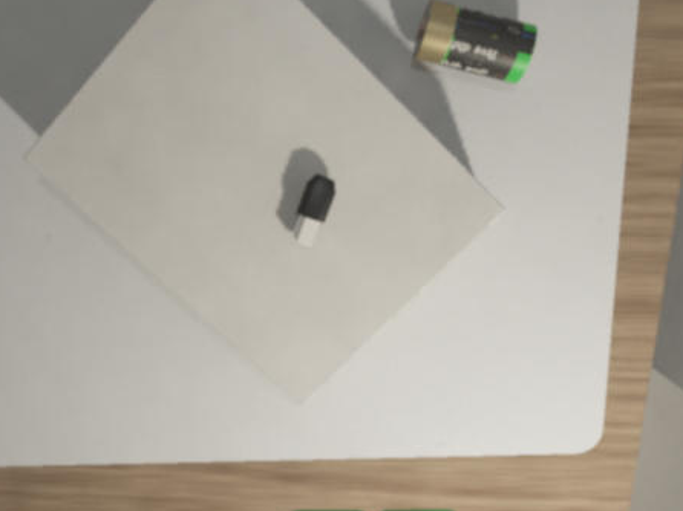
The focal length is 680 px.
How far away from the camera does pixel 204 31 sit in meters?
0.361

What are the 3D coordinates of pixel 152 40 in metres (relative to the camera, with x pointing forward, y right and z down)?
(0.361, -0.100, -0.113)

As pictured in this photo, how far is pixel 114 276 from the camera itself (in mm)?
438

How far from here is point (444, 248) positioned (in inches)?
15.39

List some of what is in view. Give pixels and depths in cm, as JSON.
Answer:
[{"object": "plug", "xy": [313, 208], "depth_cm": 37.0}, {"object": "box", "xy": [239, 162], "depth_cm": 37.5}, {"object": "battery", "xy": [475, 42], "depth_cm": 39.0}]

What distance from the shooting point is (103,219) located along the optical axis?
377 mm

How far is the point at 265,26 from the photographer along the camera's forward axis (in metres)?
0.363

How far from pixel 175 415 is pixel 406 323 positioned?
0.170 meters

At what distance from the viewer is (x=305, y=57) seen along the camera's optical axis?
0.367 metres

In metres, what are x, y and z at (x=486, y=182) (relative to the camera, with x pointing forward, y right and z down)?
(0.439, 0.090, -0.045)

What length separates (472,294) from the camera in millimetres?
453

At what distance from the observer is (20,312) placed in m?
0.439
